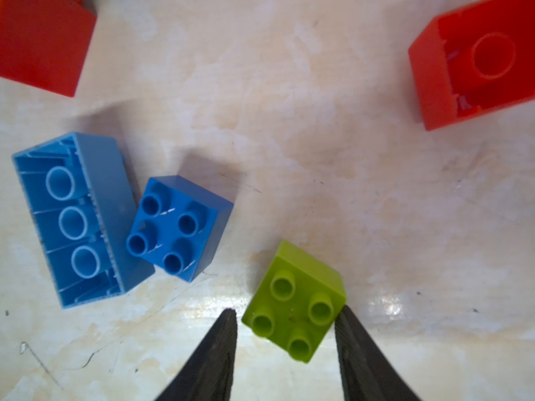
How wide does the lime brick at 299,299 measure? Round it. 3cm
